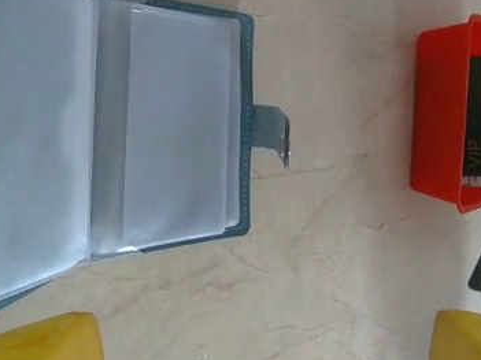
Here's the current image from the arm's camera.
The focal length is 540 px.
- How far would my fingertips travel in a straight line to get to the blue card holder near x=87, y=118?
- Approx. 12.0 cm
